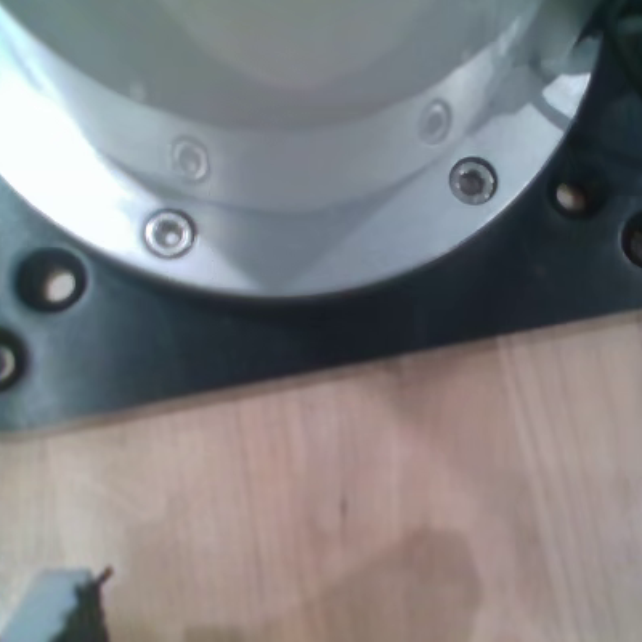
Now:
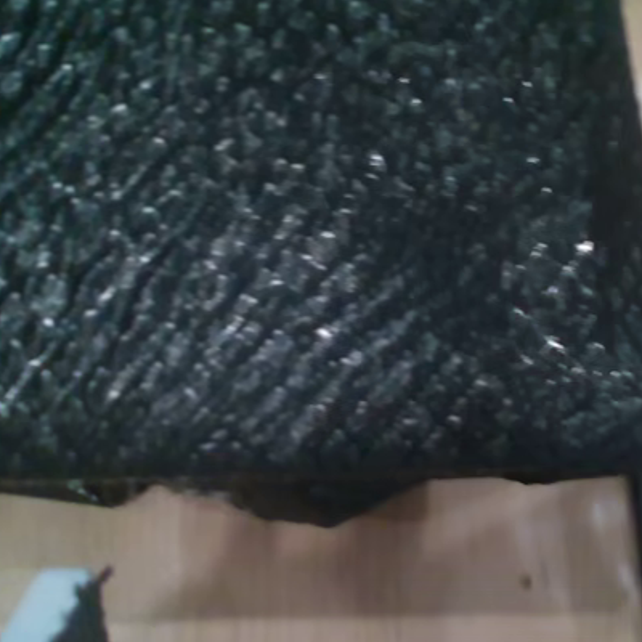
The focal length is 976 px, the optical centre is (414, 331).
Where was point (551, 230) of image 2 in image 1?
out of view
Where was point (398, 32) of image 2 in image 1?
out of view
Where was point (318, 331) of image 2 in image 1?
out of view
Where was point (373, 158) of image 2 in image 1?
out of view
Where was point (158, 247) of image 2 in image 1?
out of view
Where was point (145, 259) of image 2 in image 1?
out of view
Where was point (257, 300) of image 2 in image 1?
out of view
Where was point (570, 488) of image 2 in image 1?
out of view
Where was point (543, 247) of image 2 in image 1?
out of view
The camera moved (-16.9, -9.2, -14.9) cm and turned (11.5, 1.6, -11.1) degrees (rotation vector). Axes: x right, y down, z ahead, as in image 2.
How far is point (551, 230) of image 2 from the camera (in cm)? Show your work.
Same point in image 1: out of view, so can't triangulate
Depth ≈ 25.4 cm
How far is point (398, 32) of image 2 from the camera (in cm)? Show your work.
Same point in image 1: out of view, so can't triangulate
Depth ≈ 27.0 cm
